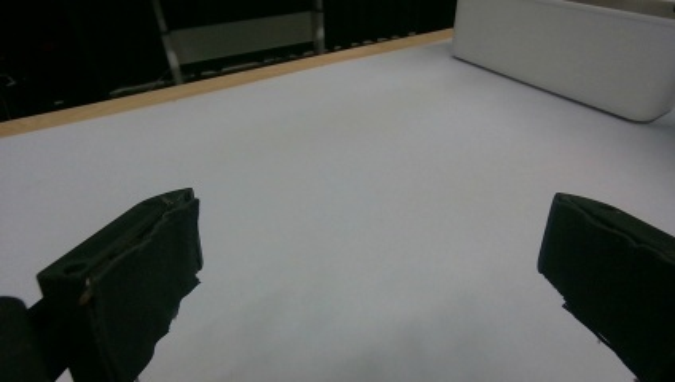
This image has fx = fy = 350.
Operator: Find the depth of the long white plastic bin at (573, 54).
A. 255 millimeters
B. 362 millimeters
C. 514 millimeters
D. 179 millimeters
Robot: B.
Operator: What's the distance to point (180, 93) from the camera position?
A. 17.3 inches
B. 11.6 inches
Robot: A.
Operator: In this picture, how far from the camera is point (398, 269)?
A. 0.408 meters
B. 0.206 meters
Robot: B.
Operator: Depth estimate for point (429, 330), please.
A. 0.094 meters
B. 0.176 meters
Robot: B.
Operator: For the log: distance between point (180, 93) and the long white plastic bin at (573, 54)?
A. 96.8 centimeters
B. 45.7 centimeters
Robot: B.
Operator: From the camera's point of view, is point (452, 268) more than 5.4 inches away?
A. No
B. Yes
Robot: B.
